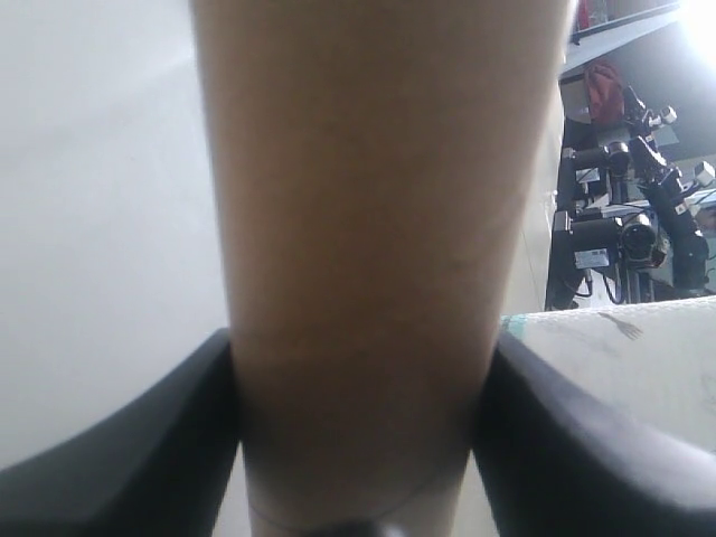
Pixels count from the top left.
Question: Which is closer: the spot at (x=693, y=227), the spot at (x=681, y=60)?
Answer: The spot at (x=693, y=227) is nearer the lens.

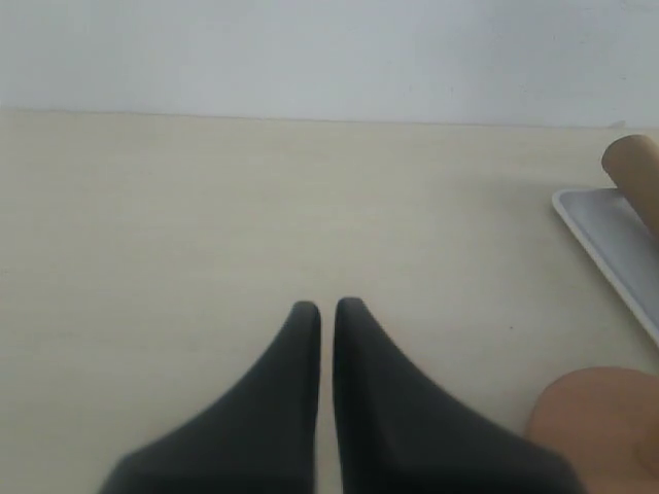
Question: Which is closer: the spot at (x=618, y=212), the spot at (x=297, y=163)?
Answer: The spot at (x=618, y=212) is nearer the lens.

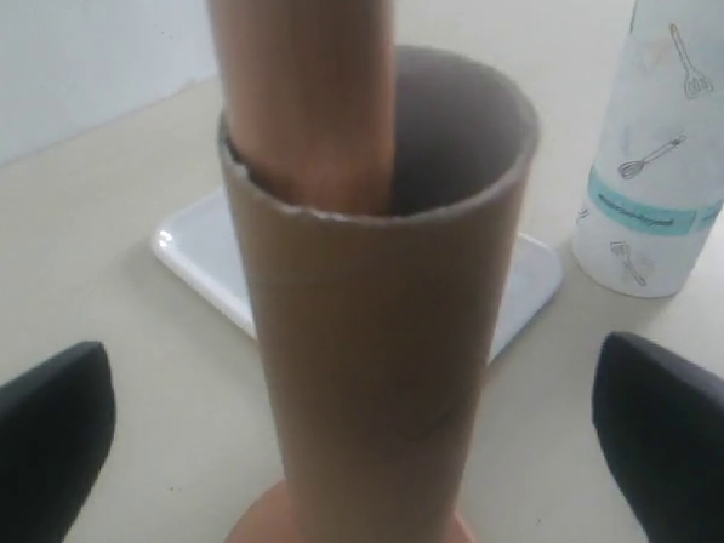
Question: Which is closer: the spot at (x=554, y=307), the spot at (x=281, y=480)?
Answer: The spot at (x=281, y=480) is nearer the lens.

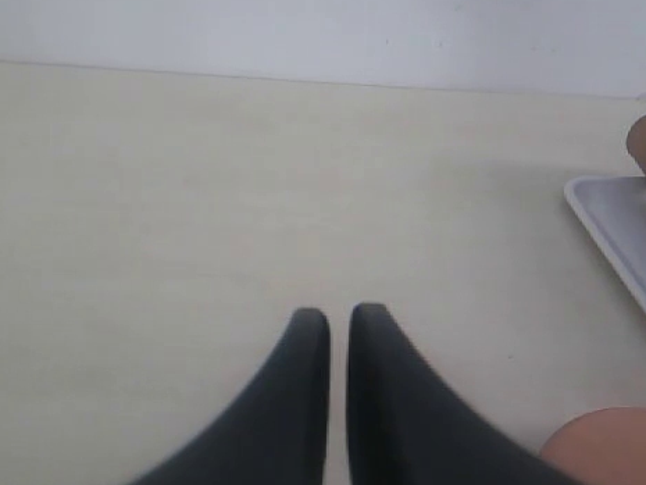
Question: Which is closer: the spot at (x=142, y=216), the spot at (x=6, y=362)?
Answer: The spot at (x=6, y=362) is nearer the lens.

